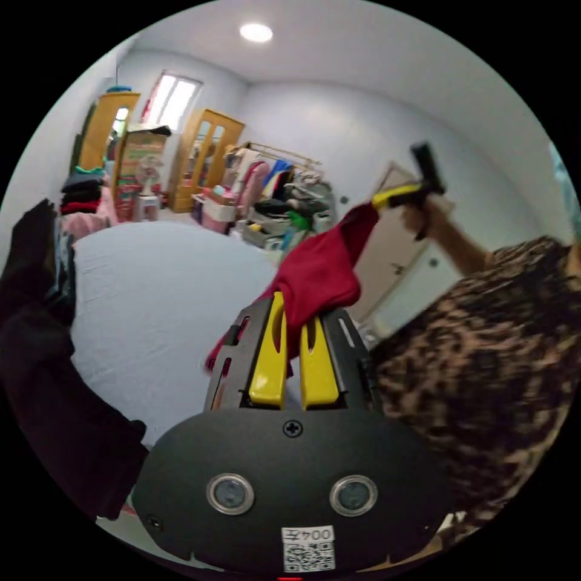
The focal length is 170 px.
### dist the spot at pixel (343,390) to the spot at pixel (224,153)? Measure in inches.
~140.7in

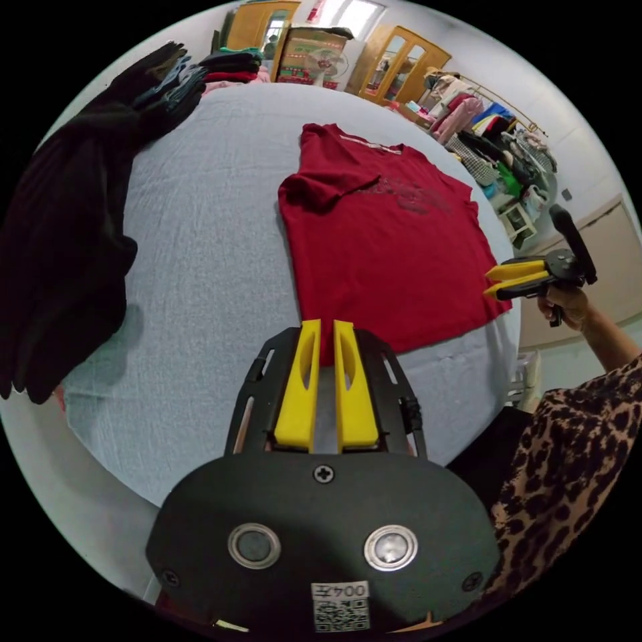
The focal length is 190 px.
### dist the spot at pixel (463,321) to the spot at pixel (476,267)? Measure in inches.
~5.1in

